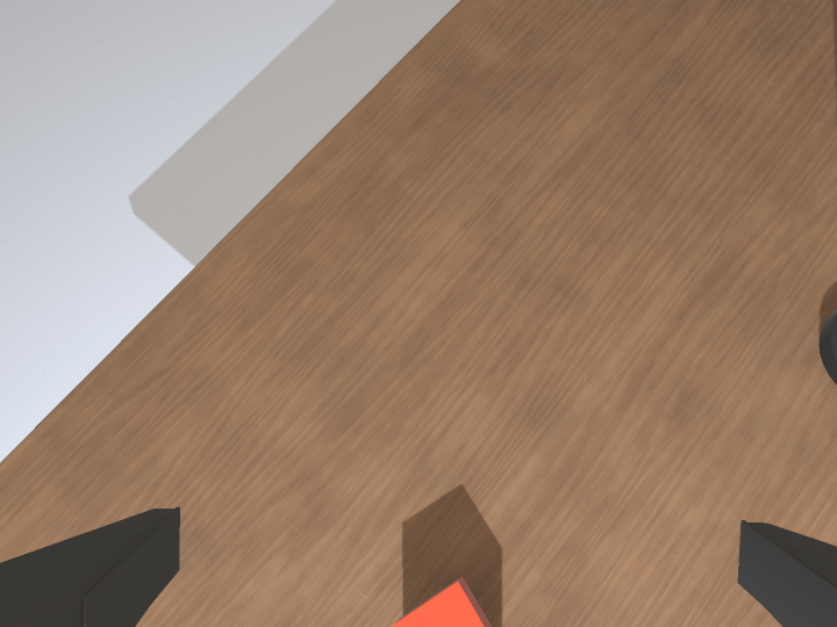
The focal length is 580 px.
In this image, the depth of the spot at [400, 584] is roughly 0.422 m.
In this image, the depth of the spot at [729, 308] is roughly 0.463 m.
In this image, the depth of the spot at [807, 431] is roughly 0.424 m.
